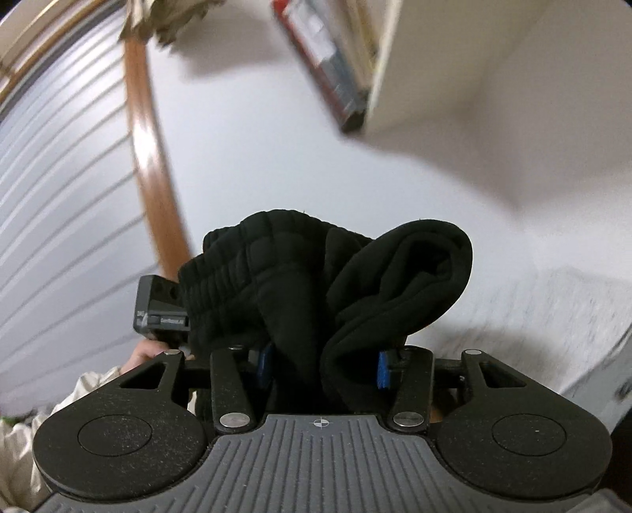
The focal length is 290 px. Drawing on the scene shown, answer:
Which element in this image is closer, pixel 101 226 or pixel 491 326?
pixel 491 326

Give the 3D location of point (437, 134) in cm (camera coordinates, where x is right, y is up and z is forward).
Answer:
(24.0, 27.8, 53.1)

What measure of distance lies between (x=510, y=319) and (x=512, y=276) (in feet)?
0.483

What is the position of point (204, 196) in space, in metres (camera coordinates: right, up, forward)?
(-0.215, 0.134, 0.506)

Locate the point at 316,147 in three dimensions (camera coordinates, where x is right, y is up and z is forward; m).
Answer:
(-0.009, 0.227, 0.521)

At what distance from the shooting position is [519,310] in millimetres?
368

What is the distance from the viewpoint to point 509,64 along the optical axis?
0.292 meters

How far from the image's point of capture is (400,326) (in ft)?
0.300

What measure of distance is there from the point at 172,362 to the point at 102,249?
24.68 inches

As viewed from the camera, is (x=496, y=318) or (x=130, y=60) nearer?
(x=496, y=318)

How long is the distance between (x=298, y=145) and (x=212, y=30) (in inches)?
16.57

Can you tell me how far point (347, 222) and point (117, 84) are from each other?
0.783 m

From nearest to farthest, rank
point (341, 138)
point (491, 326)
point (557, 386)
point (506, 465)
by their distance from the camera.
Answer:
point (506, 465), point (557, 386), point (491, 326), point (341, 138)

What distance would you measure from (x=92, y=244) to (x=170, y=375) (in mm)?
658

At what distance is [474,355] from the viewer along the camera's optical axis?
0.266 ft

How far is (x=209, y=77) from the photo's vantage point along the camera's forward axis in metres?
0.510

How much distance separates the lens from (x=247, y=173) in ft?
1.678

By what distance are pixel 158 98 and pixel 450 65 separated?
0.592 m

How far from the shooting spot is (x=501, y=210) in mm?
507

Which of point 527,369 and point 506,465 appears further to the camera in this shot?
point 527,369

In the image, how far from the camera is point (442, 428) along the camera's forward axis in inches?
2.12

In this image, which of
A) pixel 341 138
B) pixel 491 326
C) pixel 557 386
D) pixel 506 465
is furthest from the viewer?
pixel 341 138

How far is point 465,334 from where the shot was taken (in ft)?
1.340
